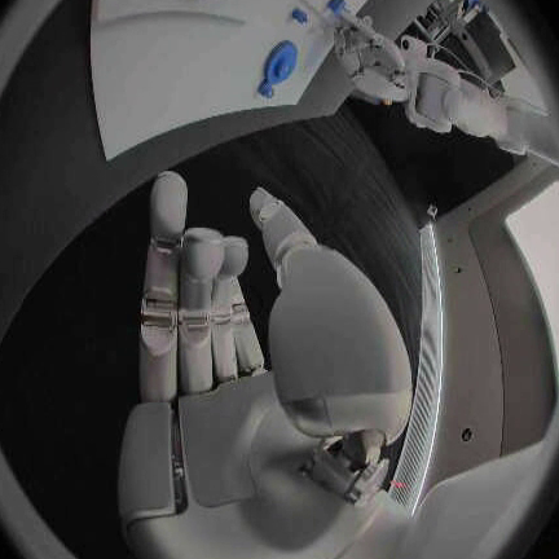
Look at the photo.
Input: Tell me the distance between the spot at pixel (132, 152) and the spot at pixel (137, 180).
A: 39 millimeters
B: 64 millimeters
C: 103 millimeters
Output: A: 39 millimeters
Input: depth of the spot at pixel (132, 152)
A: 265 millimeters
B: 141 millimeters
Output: B: 141 millimeters
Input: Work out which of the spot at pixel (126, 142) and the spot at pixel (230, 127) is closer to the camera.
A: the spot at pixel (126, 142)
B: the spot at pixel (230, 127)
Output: A: the spot at pixel (126, 142)
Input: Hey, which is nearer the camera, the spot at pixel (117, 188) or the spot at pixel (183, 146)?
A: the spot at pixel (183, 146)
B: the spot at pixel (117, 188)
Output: B: the spot at pixel (117, 188)
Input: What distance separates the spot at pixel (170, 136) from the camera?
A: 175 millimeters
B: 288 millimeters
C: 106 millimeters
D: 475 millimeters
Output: A: 175 millimeters
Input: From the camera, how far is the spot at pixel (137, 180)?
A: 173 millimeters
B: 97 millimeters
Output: A: 173 millimeters
